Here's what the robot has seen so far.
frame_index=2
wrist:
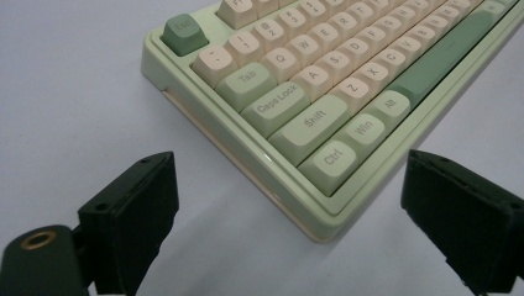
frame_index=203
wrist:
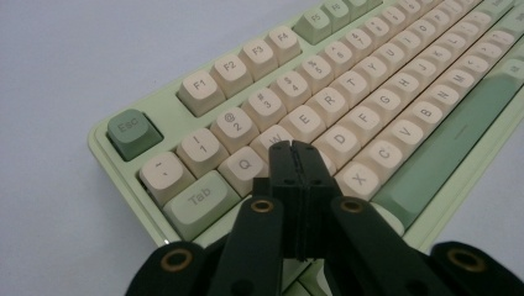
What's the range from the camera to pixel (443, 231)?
5.3 inches

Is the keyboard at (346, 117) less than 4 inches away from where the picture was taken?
no

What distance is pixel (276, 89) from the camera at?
5.4 inches

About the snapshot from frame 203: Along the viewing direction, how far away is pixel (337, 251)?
2.6 inches

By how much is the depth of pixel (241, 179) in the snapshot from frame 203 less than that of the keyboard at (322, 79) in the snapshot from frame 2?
0.9 inches

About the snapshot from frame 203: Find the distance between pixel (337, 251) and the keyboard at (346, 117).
3.3 inches

